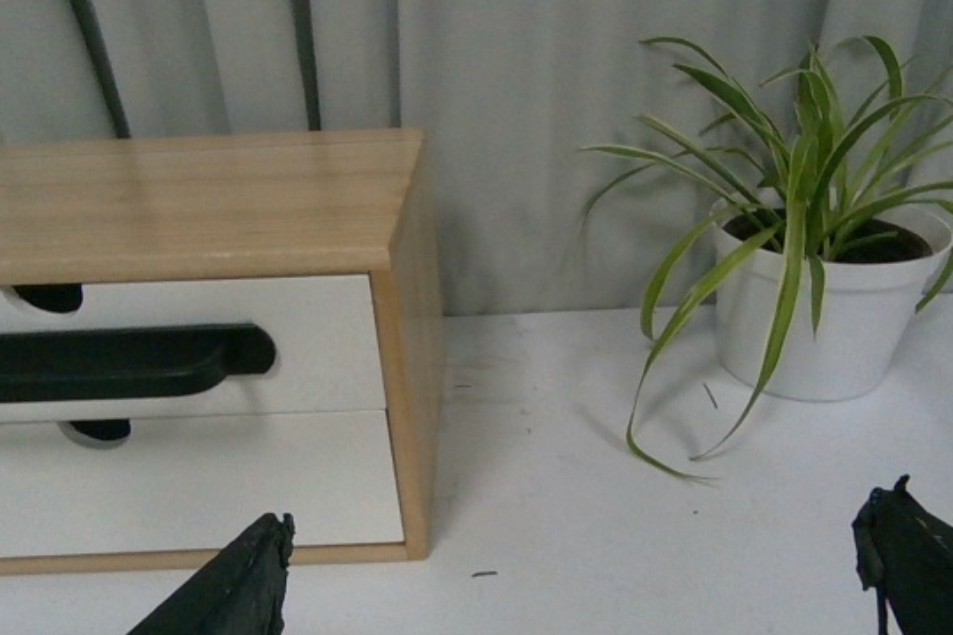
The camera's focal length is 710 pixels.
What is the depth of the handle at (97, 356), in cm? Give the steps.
Actual size ≈ 3.6 cm
Opposite edges: (97, 330), (99, 399)
Apparent size = √((99 - 97)² + (399 - 330)²) = 69 px
Depth = focal length × actual size / apparent size = 710 × 3.6 / 69 = 37.0 cm
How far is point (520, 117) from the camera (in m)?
0.616
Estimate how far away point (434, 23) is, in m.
0.562
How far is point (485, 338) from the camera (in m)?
0.694
